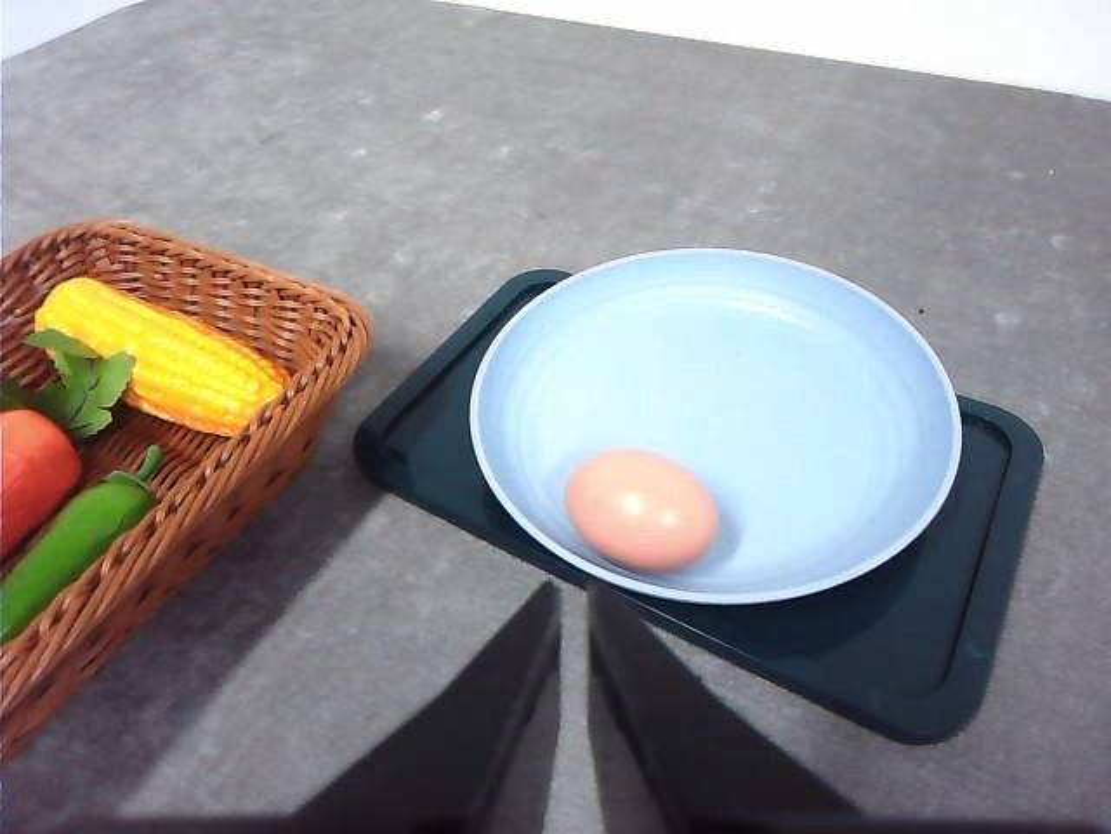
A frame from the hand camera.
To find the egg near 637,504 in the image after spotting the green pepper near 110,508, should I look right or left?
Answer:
Right
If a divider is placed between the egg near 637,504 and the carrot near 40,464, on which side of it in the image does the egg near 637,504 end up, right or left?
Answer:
Right
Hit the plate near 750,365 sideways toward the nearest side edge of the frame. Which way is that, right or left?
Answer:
Right
